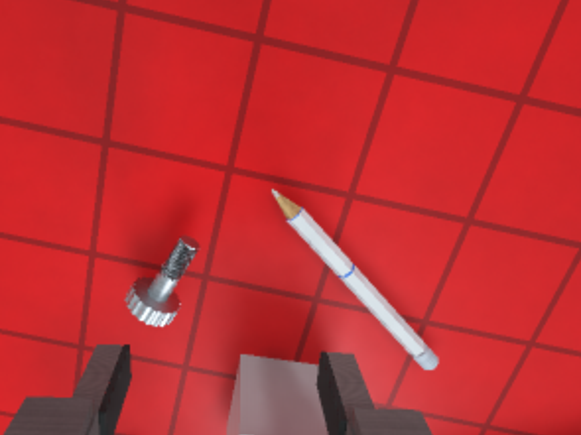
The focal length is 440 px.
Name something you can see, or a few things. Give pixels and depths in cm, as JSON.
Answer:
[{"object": "pencil", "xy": [357, 282], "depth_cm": 20.2}, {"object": "bolt", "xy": [156, 294], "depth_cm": 18.5}]

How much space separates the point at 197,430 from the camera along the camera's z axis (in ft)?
0.777

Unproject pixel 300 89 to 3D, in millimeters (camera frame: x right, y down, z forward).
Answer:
(3, -52, 176)

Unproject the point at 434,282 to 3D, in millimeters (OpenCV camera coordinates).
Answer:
(65, 30, 215)

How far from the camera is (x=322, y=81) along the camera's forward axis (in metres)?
0.176

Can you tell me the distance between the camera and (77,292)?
0.199 m

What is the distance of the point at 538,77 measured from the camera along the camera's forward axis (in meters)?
0.185

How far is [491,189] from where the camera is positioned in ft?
0.658

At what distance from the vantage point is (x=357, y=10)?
0.549 ft

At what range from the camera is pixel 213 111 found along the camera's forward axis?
0.175 m

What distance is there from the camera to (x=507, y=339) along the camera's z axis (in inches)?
9.11
